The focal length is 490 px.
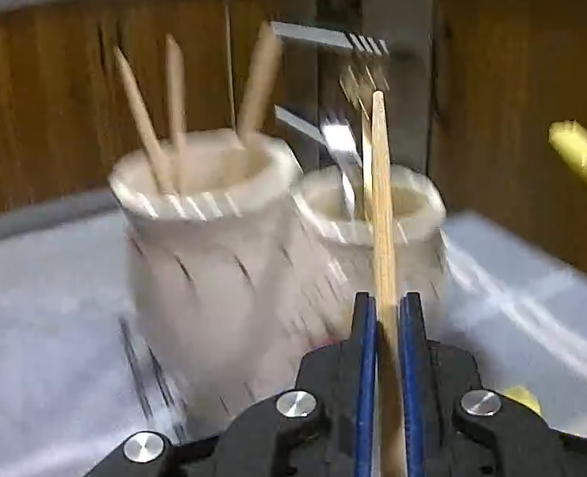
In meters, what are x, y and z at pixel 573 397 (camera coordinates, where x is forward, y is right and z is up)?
(0.235, 0.154, -0.095)

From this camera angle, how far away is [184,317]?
7.93 inches

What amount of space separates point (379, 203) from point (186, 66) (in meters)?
1.540

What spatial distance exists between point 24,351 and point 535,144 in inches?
22.46

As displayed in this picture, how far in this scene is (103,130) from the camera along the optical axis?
4.954 feet

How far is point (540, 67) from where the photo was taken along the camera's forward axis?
0.492 meters

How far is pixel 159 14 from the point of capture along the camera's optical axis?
1418 millimetres

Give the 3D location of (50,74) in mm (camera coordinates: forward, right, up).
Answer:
(1351, -791, 486)

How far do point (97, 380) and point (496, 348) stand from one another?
0.248 m

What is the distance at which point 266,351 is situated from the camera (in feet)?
0.704

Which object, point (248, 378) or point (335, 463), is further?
point (248, 378)

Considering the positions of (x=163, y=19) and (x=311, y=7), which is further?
(x=163, y=19)

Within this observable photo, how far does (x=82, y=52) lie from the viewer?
136.8cm

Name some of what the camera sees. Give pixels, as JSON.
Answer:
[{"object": "chopstick", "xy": [388, 275]}]

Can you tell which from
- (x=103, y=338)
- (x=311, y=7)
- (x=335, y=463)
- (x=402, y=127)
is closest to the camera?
(x=335, y=463)

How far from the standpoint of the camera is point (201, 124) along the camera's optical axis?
5.424 feet

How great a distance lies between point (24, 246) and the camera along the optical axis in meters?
1.474

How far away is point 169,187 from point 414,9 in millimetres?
589
